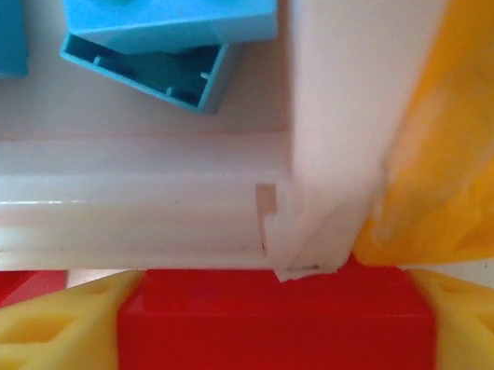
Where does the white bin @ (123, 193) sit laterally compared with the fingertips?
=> 1.0 inches to the left.
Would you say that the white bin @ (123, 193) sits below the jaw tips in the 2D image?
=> No.
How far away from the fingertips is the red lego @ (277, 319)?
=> 0.8 inches in a straight line.
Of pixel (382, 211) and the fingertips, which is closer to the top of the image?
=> Pixel (382, 211) is nearer the top of the image than the fingertips.
